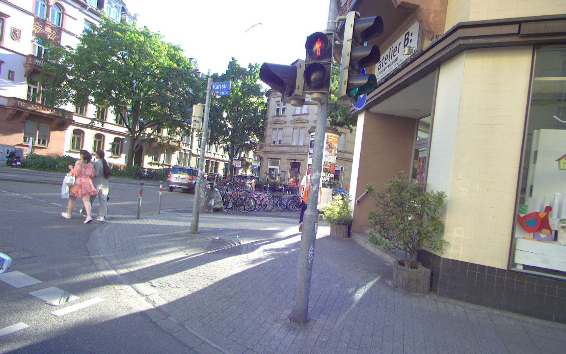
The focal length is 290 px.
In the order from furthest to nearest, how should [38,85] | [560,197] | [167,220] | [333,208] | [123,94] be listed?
[38,85]
[123,94]
[333,208]
[167,220]
[560,197]

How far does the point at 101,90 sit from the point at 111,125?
1586 cm

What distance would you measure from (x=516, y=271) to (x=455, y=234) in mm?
756

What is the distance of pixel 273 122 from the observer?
1458 inches

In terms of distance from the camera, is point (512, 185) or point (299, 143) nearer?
point (512, 185)

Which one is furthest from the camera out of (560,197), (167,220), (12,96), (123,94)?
(12,96)

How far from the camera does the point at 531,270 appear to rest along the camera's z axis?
3.74 m

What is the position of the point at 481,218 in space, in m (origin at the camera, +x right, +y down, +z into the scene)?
(2.58, 0.42, 3.80)

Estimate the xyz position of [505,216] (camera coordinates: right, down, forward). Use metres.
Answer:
(2.81, 0.38, 3.70)

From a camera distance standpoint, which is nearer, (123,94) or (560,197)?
(560,197)

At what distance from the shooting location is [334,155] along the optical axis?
14.0 meters

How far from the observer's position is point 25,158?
2770 cm

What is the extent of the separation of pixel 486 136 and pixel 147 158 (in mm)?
43013

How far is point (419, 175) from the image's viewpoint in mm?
7129

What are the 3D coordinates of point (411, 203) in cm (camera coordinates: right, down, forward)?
(177, 24, 405)

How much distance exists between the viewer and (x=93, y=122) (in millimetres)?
28645

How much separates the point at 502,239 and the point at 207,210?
209 inches

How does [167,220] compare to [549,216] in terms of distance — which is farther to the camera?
[167,220]

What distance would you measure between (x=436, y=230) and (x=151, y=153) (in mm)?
43274

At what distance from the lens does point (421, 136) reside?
7290 millimetres

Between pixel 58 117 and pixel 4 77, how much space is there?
4772 mm

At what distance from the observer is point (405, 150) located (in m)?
7.41

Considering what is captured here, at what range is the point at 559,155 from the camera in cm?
407
